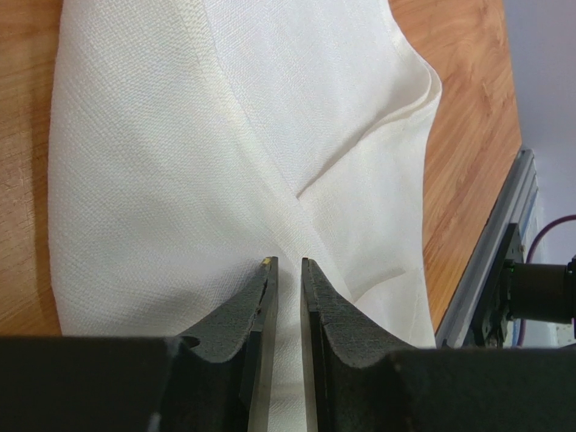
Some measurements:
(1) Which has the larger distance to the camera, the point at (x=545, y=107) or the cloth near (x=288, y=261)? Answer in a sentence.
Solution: Ranking the point at (x=545, y=107) and the cloth near (x=288, y=261) by depth, the farther comes out as the point at (x=545, y=107).
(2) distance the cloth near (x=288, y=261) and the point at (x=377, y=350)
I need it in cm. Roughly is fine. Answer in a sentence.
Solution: The real-world distance between the cloth near (x=288, y=261) and the point at (x=377, y=350) is approximately 10 centimetres.
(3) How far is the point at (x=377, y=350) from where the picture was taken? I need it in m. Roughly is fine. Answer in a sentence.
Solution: The camera sees the point at (x=377, y=350) at a depth of 0.07 metres.
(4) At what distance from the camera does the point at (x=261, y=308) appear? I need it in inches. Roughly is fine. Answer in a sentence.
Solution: Measured from the camera, the point at (x=261, y=308) is 4 inches away.
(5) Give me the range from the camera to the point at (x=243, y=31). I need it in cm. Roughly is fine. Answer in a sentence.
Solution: Relative to the camera, the point at (x=243, y=31) sits at a depth of 16 centimetres.
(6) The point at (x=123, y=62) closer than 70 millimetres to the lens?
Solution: No
